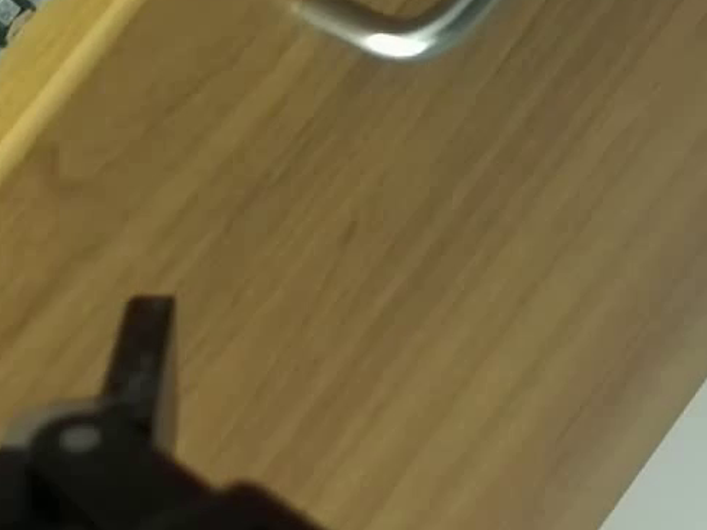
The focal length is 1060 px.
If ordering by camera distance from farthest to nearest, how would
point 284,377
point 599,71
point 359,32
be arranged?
point 599,71, point 284,377, point 359,32

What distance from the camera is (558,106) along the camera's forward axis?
29.0 cm

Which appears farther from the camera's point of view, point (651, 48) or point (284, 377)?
point (651, 48)

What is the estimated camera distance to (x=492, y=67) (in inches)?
10.06

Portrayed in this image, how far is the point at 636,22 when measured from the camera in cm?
29.9

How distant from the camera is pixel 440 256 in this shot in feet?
0.934

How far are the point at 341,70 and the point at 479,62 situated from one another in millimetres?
48

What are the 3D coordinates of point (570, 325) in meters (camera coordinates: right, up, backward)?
(0.074, -0.020, -0.379)

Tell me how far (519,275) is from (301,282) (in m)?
0.103

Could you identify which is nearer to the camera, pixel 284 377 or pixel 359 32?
pixel 359 32

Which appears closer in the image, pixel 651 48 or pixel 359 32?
pixel 359 32

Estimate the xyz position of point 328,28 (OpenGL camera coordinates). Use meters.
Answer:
(-0.005, 0.044, -0.195)

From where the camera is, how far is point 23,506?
0.111 m

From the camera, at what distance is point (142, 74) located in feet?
0.583

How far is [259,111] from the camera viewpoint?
20.4 cm

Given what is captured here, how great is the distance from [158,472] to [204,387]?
128 millimetres

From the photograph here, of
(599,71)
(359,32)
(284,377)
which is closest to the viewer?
(359,32)

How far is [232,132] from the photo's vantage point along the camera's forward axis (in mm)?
201

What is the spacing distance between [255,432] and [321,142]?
3.13 inches

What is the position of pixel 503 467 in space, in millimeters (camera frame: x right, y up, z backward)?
(53, -73, -397)

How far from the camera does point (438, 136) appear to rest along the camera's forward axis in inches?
10.03

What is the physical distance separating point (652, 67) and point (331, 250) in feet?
0.427

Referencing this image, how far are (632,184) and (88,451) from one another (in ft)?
0.896
